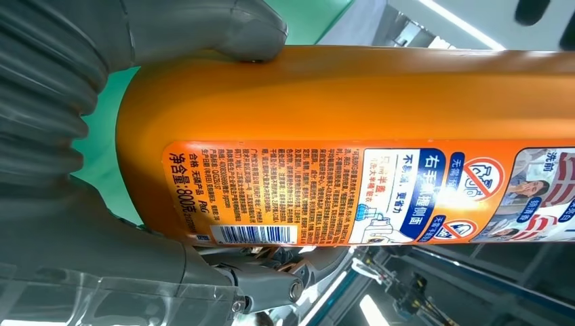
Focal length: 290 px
Give the depth of point (468, 44) relative to the camera. In feet, please. Number only. Answer: 5
